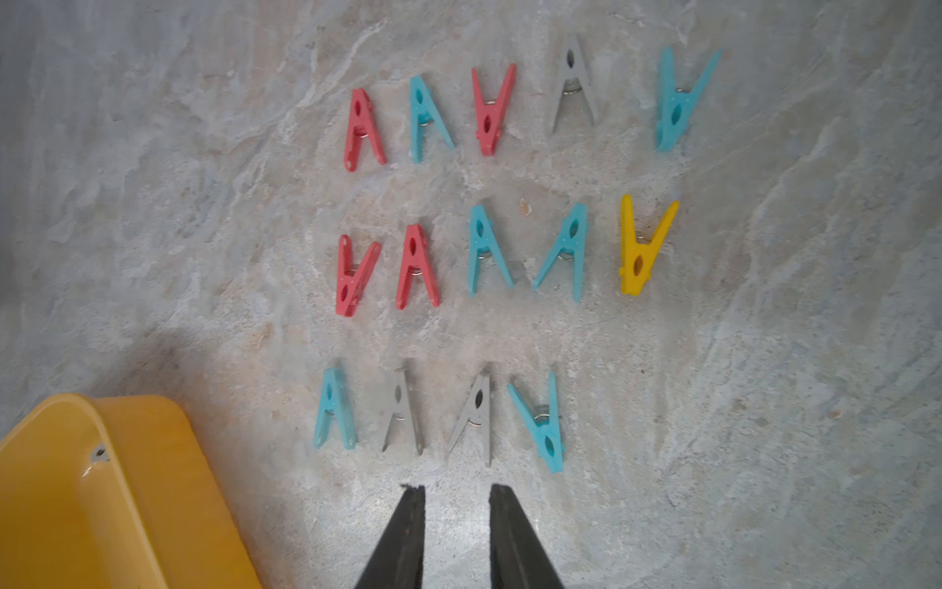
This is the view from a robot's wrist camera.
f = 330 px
Query: Which way would you flick the yellow clothespin at pixel [639, 254], left or right from the camera's view, to widen its gap to the red peg at pixel [492, 113]?
a) right
b) left
Result: a)
Query: If the red peg at pixel [492, 113] tows the yellow clothespin at pixel [639, 254] behind it, which way is the pair heading in the image, right or left?
a) left
b) right
Result: a)
